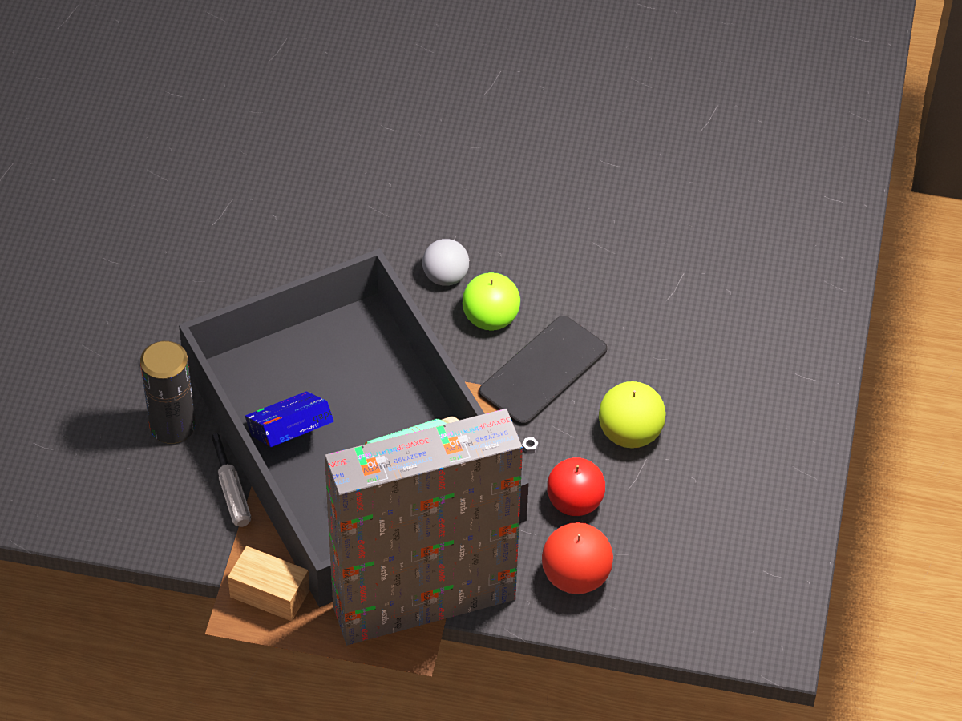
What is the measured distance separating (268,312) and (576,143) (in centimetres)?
48.9

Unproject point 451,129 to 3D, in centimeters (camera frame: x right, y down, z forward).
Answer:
(-3.7, -29.4, 340.0)

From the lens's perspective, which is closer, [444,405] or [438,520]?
[438,520]

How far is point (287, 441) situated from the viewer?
309.7cm

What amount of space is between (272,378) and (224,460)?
136 mm

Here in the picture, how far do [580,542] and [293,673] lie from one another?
0.799 meters

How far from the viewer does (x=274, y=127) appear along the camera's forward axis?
3397mm

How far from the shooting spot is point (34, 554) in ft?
9.860

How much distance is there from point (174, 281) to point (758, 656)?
2.806ft

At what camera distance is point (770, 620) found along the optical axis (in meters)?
2.963

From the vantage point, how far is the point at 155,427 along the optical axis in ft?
10.088

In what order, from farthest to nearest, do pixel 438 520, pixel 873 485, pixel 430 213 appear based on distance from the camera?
pixel 873 485, pixel 430 213, pixel 438 520

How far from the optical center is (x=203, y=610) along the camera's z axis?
3668mm

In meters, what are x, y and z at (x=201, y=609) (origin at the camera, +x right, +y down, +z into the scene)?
(-0.384, 0.342, 3.670)

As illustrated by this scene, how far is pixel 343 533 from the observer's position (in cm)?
275.9

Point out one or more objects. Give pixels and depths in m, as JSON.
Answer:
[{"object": "ball", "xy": [446, 262], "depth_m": 3.202}, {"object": "can", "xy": [167, 392], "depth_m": 3.013}]

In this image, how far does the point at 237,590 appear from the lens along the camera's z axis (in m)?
2.952
